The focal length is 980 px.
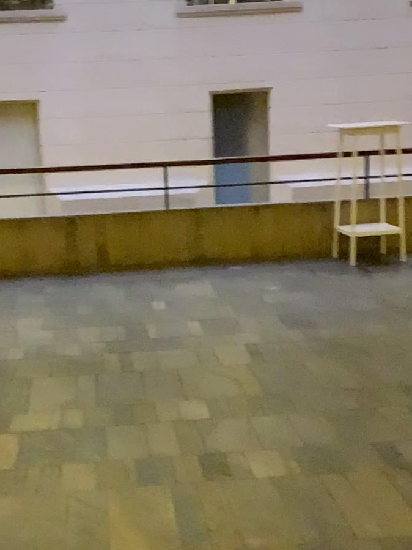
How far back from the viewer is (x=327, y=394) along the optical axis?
192 inches

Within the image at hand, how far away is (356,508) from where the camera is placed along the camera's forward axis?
3.53 m

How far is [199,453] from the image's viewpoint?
163 inches

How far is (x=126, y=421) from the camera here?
455cm
